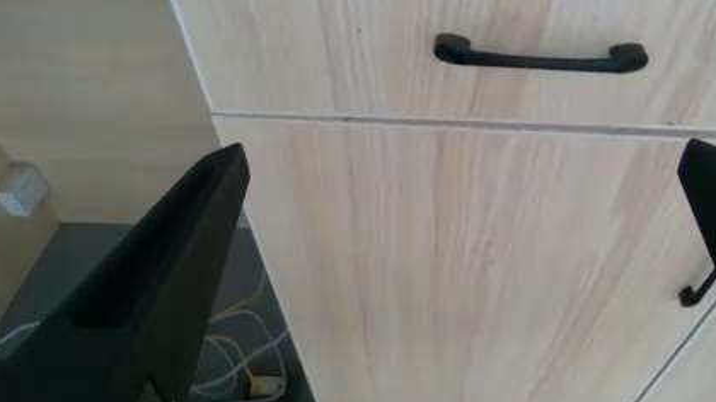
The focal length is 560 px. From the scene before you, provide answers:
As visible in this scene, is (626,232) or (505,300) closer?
(626,232)

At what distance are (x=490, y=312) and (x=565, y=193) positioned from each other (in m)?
0.192

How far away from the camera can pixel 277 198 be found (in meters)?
0.450

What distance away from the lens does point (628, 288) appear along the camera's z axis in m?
0.494

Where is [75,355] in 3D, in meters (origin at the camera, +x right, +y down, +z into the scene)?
(-0.034, 0.019, 0.075)

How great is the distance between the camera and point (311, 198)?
444mm

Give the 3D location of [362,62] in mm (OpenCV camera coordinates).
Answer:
(3, -83, 338)

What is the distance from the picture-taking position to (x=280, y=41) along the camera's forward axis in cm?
33.4

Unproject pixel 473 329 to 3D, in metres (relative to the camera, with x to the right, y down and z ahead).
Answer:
(0.122, 0.135, 0.584)

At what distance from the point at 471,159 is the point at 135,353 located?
13.13 inches

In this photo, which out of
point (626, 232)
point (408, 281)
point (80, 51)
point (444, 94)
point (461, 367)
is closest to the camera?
point (444, 94)

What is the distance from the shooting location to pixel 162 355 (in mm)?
86

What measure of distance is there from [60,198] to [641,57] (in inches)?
51.84

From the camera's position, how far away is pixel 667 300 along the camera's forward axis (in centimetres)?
50.4

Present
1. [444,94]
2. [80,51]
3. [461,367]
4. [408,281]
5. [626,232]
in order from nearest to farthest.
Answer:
[444,94]
[626,232]
[408,281]
[461,367]
[80,51]

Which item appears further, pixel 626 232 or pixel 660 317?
pixel 660 317

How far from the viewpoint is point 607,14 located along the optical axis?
0.953 feet

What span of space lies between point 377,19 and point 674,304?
1.323ft

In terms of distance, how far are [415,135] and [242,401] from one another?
867 mm

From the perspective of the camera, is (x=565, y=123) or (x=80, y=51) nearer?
(x=565, y=123)

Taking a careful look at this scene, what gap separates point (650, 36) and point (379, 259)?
0.289m

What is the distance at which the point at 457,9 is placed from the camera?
0.301 m

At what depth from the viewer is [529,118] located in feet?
1.157
